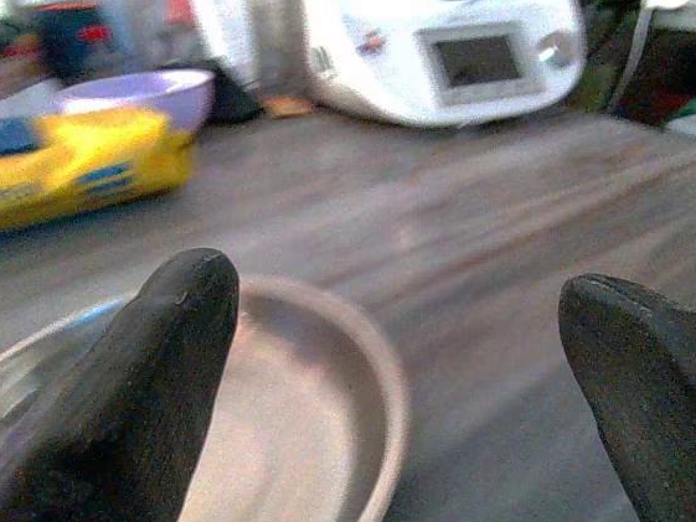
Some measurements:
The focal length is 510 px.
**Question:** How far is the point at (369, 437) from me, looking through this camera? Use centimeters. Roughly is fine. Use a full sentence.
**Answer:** The camera is separated from the point at (369, 437) by 16 centimetres.

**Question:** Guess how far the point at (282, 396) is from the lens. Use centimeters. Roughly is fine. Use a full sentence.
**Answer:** From the viewpoint of this photo, the point at (282, 396) is 19 centimetres away.

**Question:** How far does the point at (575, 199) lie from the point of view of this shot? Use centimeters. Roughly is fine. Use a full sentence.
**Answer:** The depth at the point at (575, 199) is 35 centimetres.

